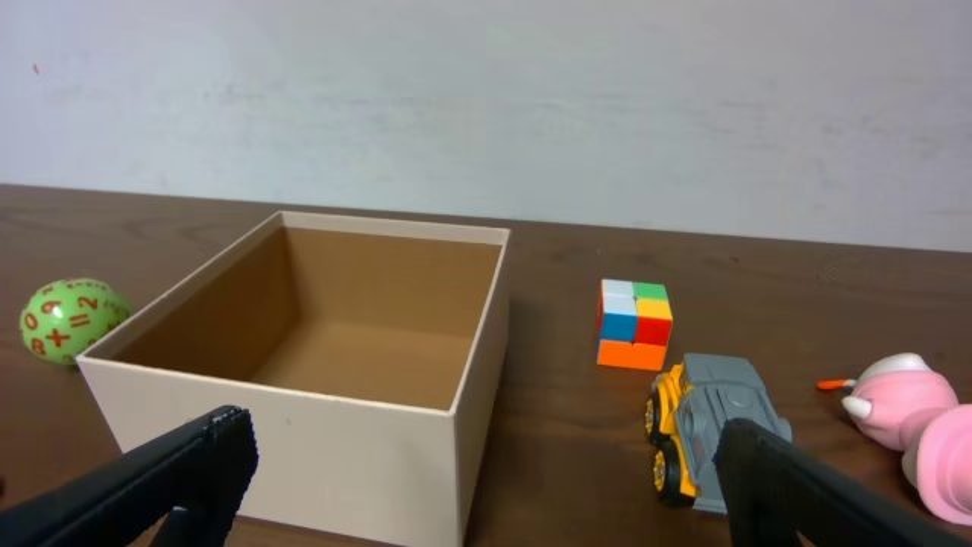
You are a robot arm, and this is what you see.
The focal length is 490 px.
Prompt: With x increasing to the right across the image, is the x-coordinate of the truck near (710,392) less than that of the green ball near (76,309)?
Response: no

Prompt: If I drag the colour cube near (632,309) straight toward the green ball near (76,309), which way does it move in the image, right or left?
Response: left

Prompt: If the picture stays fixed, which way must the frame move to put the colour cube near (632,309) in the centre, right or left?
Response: right

